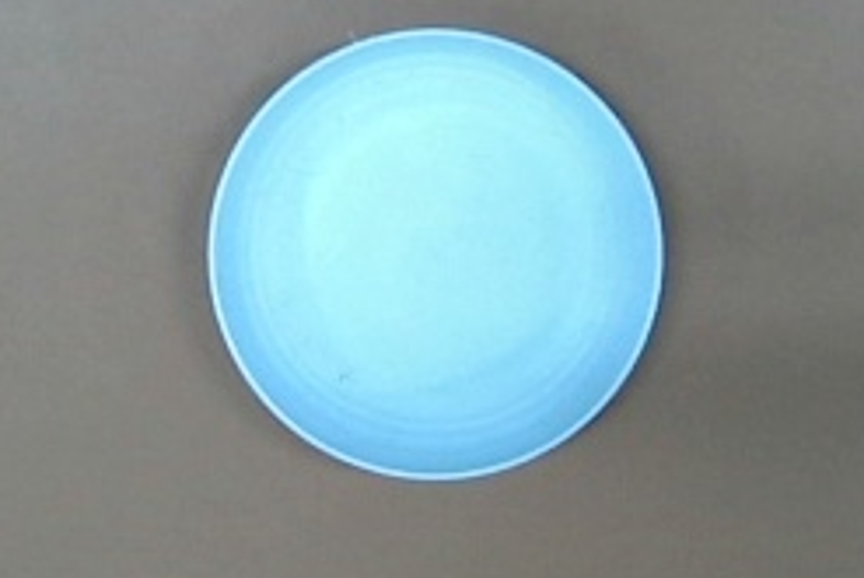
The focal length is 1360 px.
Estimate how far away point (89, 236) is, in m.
0.624
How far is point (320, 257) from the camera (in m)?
0.616
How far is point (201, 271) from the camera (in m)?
0.624
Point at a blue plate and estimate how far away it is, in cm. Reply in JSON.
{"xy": [438, 211], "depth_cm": 61.2}
